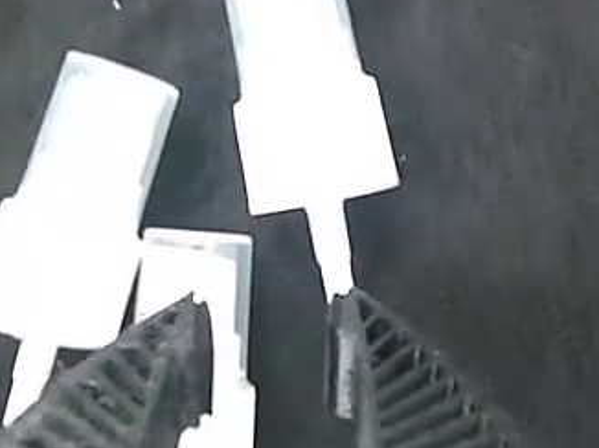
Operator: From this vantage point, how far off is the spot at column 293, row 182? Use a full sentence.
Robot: The spot at column 293, row 182 lies at roughly 0.118 m from the camera.
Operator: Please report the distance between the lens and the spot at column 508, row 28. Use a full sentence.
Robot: The z-distance from the camera to the spot at column 508, row 28 is 0.129 m.
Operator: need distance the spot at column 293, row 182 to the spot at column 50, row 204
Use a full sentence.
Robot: The spot at column 50, row 204 lies at a distance from the spot at column 293, row 182 of about 0.035 m.
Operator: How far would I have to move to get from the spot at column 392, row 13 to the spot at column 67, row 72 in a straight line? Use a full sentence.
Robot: The 3D distance between the spot at column 392, row 13 and the spot at column 67, row 72 comes to 0.050 m.
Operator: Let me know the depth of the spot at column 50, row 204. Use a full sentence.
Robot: From the viewpoint of this photo, the spot at column 50, row 204 is 0.118 m away.
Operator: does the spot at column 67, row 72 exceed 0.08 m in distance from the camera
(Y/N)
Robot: Y
